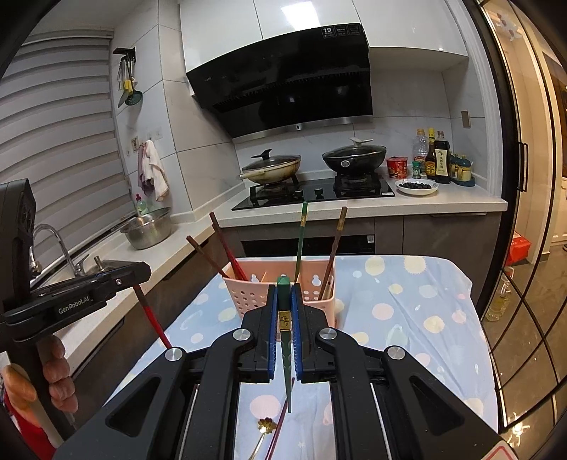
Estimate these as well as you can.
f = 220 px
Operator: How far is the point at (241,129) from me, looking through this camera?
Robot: 1.238 meters
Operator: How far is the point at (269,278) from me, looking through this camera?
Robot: 0.402 meters
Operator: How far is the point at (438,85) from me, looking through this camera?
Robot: 0.835 meters
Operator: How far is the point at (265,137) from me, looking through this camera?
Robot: 1.307 meters
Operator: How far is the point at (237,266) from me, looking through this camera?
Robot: 0.399 meters
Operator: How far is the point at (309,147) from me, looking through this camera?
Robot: 1.272 meters
